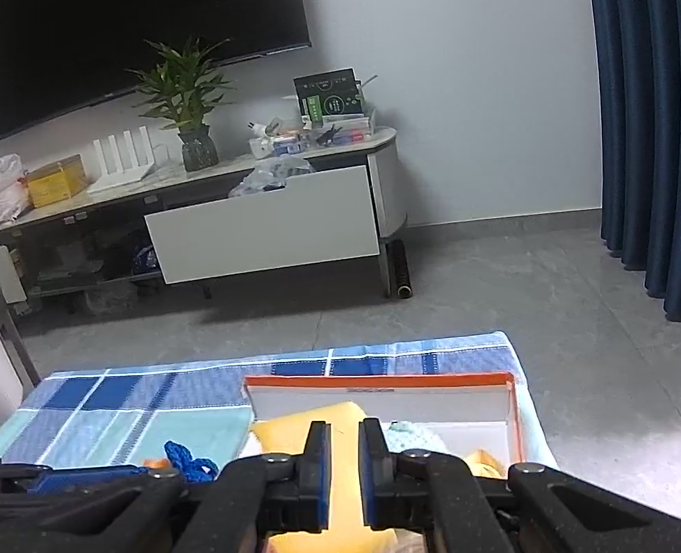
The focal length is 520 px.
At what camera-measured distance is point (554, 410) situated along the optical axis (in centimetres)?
94.0

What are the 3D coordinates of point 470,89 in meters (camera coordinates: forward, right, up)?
(1.552, 0.414, 0.602)

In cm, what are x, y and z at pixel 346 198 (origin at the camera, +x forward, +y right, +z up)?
(126.7, 1.4, 19.2)

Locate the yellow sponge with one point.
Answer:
[345,488]

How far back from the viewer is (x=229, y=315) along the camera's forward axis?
1.573m

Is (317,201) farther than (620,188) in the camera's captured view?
No

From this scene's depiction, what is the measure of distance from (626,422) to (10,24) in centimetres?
223.0

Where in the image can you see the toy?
(192,460)

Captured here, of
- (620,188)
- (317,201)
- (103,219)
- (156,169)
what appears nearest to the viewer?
(317,201)

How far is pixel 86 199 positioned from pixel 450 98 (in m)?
1.219

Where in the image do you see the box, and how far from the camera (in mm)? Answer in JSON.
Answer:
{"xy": [511, 398], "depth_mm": 381}

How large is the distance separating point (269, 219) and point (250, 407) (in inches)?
34.03

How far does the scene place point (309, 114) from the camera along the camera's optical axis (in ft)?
5.122

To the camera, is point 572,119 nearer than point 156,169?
Yes

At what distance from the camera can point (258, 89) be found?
5.204 ft

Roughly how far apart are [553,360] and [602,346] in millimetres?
133

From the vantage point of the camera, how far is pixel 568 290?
1.356 m

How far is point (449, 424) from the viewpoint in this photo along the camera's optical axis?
0.408 metres

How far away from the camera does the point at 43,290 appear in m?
1.598

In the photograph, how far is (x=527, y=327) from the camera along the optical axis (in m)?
1.236
